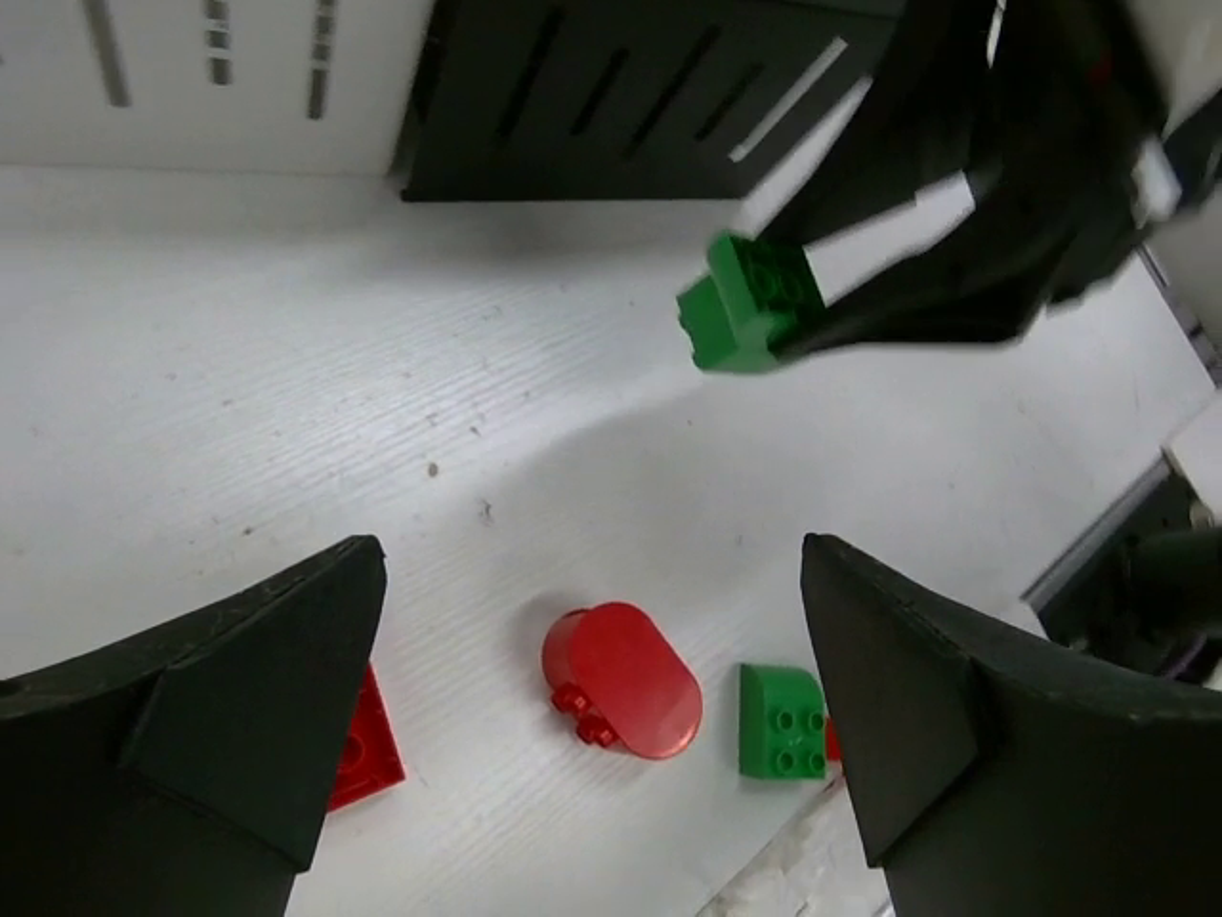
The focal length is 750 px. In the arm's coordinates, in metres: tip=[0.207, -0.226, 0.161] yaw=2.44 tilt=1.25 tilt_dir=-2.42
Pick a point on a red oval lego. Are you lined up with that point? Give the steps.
Red oval lego: pixel (625, 679)
Going straight down, the gripper lands at: (439, 633)
Error right in the picture ≈ 0.065 m
Error up in the picture ≈ -0.017 m
Picture right, in the arm's axes = (cos(yaw), sin(yaw)) = (cos(2.44), sin(2.44)) = (-0.764, 0.645)
Picture up, in the arm's axes = (-sin(yaw), cos(yaw)) = (-0.645, -0.764)
Move = error right × picture right + error up × picture up = 0.065 × (-0.764, 0.645) + (-0.017) × (-0.645, -0.764) = (-0.039, 0.055) m
Goal = tip + move = (0.207, -0.226) + (-0.039, 0.055) = (0.168, -0.171) m
Distance to move = √((-0.039)² + 0.055²) = 0.067 m
Lined up (within 0.02 m)? 0.067 ≥ 0.02, so no
